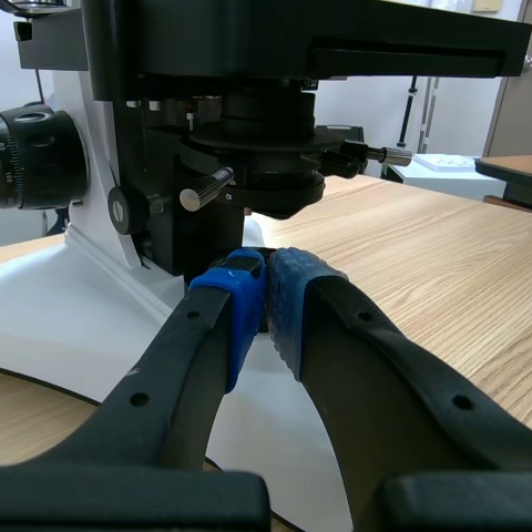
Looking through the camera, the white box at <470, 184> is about 134.9 centimetres away.
